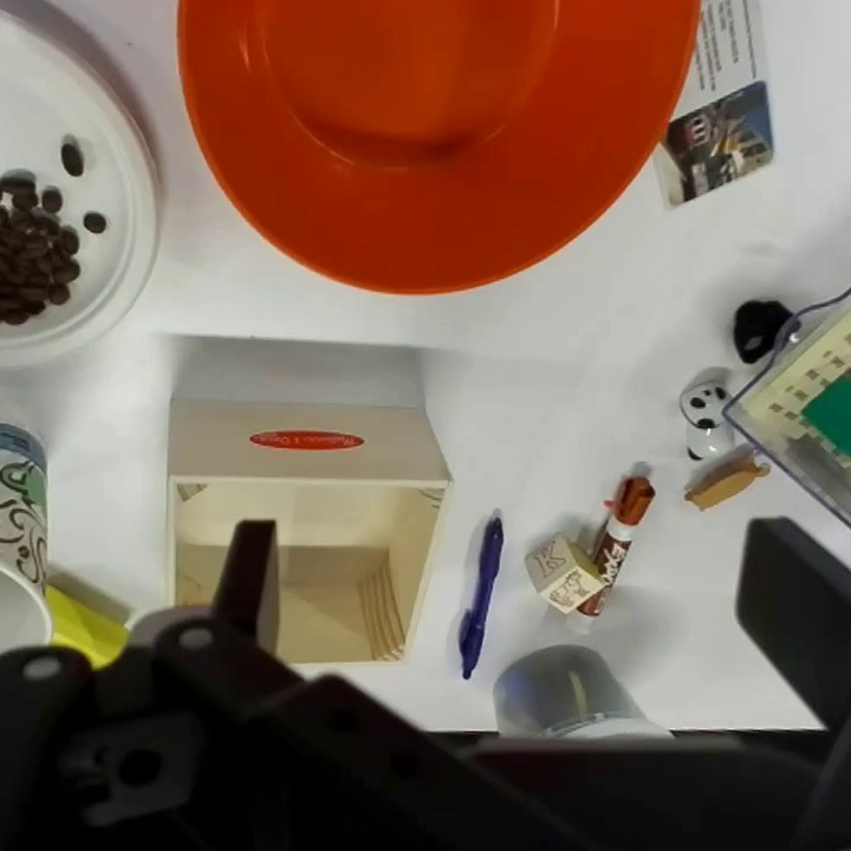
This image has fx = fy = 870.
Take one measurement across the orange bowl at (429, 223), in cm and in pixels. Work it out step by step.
Physical size ≈ 15.8 cm
Edges: (200, 147), (654, 147)
Size in pixels = 654 − 200 = 454 px
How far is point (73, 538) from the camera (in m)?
0.467
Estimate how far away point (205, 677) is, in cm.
10.6
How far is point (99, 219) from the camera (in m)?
0.359
